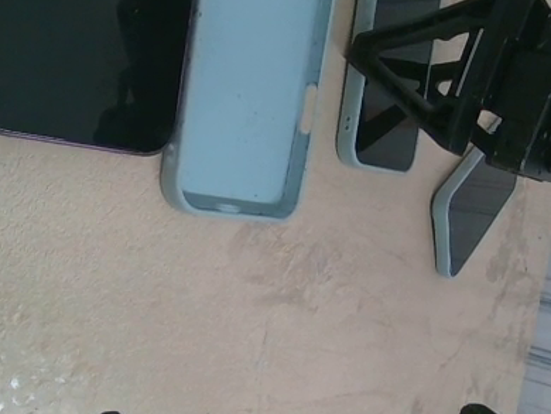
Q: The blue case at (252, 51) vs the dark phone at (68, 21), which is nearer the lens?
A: the dark phone
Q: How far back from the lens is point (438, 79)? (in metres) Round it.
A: 0.29 m
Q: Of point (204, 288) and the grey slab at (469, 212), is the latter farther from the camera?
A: yes
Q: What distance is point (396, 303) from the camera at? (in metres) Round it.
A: 0.36 m
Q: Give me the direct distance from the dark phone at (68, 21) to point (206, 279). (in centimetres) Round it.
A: 11 cm
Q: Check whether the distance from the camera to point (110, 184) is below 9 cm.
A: no
